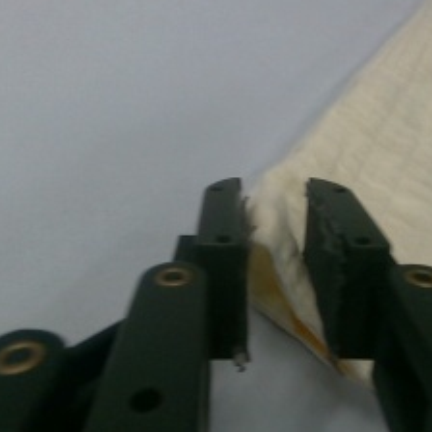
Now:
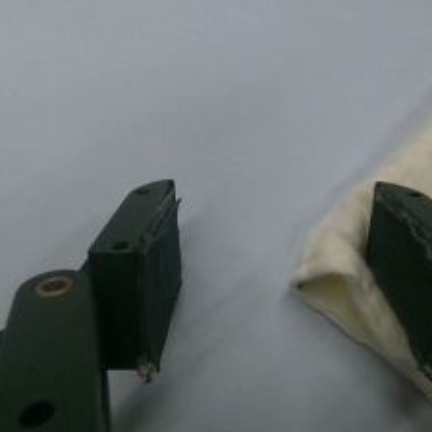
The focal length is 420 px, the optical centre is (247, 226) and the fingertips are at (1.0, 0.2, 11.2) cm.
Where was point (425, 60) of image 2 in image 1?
[325, 63]
